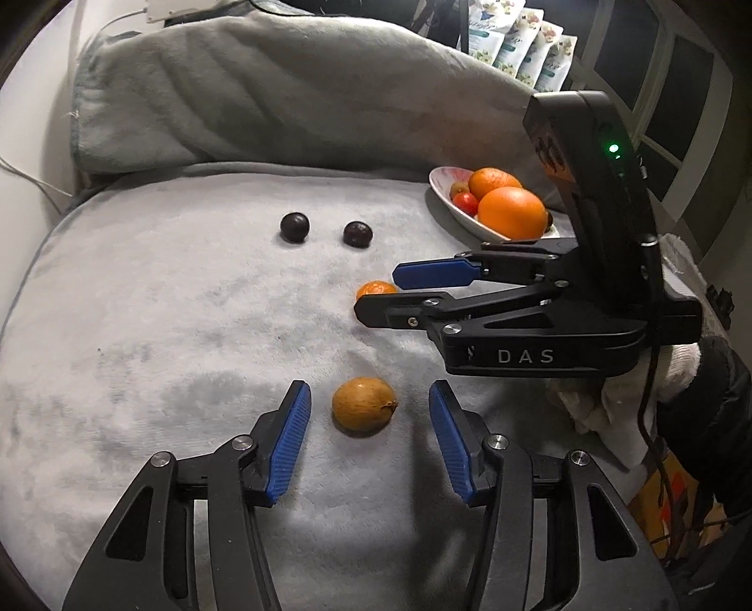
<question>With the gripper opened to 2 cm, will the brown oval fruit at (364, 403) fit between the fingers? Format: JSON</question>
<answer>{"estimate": false}</answer>
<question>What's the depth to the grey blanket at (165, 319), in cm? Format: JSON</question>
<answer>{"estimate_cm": 14.7}</answer>
